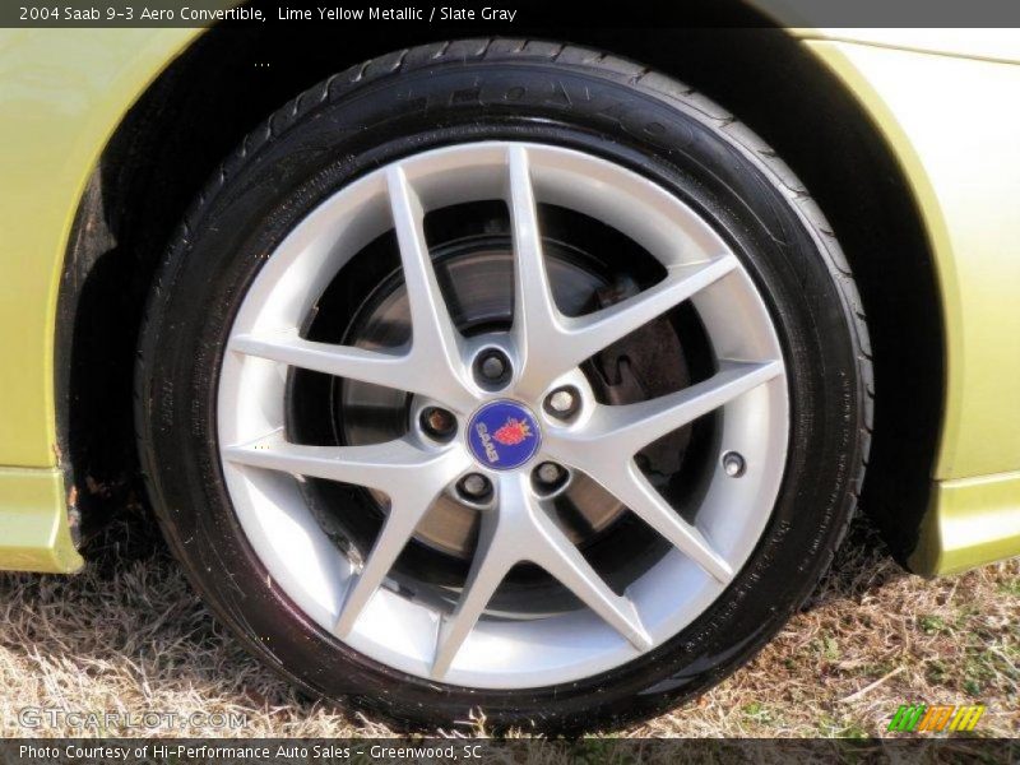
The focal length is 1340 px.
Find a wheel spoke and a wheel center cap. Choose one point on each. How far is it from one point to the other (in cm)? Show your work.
Wheel spoke: at (427, 301), depth ≈ 112.6 cm
Wheel center cap: at (504, 435), depth ≈ 115.6 cm
Offset across the image ≈ 13.0 cm
Depth offset = 115.6 - 112.6 = 3.0 cm
Straight-line distance = sqrt(offset across the image^2 + depth offset^2) = sqrt(13.0^2 + 3.0^2) = 13.3 cm
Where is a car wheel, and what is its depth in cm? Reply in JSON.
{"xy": [504, 386], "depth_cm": 115.6}
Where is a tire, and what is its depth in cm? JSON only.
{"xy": [539, 116], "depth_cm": 111.4}
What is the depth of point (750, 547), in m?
1.183
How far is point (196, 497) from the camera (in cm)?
118.9
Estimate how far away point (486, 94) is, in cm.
111.3
